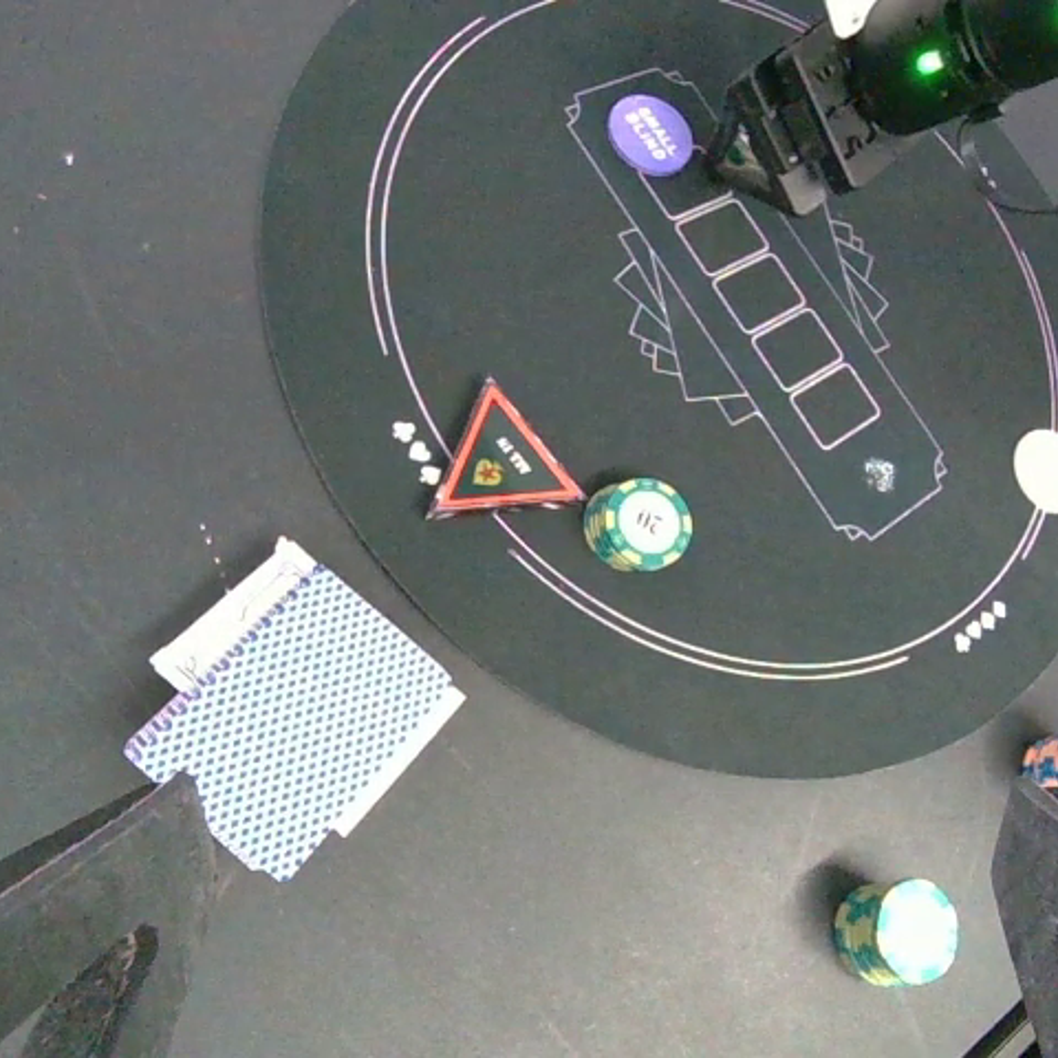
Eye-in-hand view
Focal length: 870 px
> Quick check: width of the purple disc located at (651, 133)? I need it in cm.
4.7cm.
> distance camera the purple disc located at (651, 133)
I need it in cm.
44.9cm.
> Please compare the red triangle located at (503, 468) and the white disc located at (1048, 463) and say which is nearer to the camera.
The red triangle.
